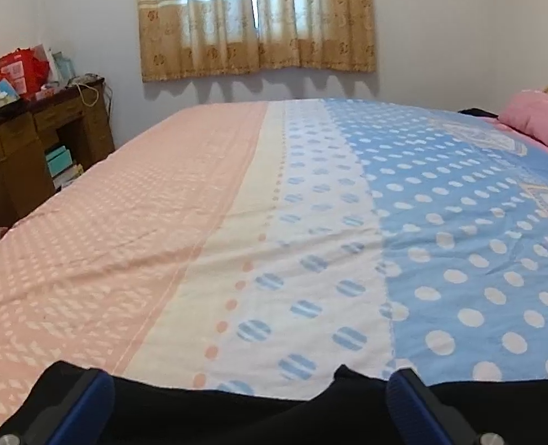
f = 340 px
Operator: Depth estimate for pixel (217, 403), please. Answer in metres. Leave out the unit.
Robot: 0.208
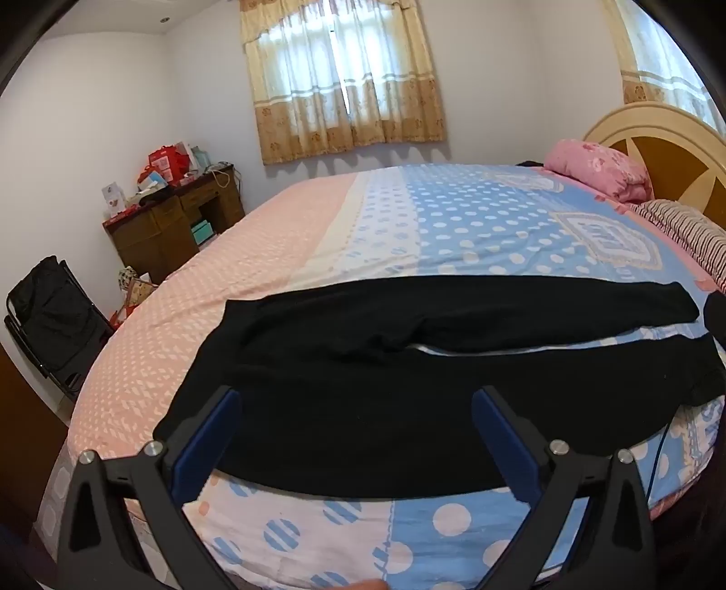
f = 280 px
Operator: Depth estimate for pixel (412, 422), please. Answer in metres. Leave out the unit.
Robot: 0.233
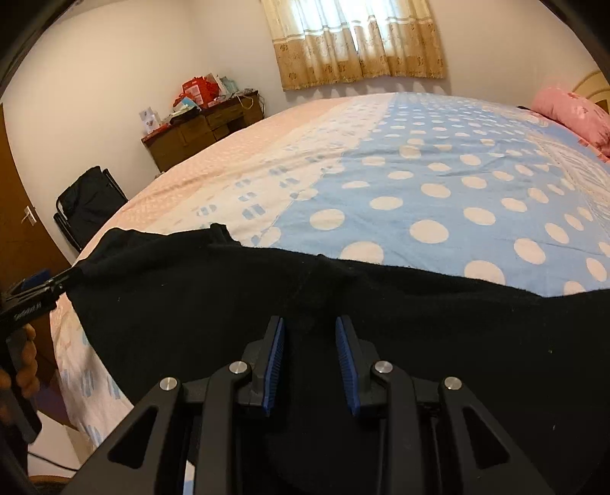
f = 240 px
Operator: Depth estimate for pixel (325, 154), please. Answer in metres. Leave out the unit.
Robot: 0.340
